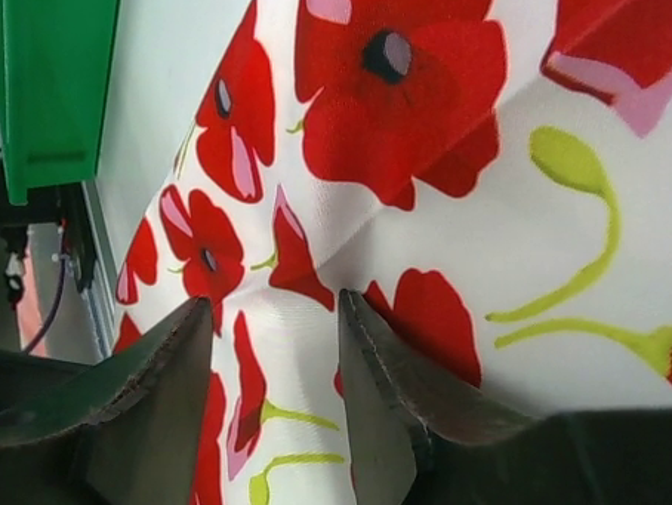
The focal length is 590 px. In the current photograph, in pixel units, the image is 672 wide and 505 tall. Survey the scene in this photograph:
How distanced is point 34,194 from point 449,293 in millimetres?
485

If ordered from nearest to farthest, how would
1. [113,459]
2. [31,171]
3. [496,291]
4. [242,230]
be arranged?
1. [113,459]
2. [496,291]
3. [242,230]
4. [31,171]

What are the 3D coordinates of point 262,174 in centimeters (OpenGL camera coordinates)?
(-2.0, 2.1, -15.5)

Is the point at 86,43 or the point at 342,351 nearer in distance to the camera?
the point at 342,351

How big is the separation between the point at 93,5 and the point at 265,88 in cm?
21.9

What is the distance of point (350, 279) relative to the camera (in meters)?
0.135

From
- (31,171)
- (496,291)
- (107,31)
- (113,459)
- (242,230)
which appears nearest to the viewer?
(113,459)

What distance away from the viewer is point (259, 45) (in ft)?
0.477

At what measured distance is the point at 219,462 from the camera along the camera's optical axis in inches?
8.36

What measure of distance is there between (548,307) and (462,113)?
3.4 centimetres

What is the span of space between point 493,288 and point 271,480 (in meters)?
0.113

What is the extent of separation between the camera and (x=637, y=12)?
0.239 ft

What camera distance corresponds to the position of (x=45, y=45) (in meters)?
0.321

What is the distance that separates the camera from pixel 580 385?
8.9 cm

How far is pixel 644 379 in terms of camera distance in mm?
81

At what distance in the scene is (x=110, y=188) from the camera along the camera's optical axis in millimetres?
382

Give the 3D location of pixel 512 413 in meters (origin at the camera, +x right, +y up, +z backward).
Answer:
(0.022, -0.020, -0.075)

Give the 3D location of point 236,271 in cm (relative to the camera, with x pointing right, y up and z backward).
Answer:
(-3.1, -0.6, -18.2)

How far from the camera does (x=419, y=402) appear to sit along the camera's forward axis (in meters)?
0.081

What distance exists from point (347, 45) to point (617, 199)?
6.2 centimetres

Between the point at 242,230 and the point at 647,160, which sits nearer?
the point at 647,160

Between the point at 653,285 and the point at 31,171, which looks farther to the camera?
the point at 31,171

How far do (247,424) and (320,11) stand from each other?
128 millimetres
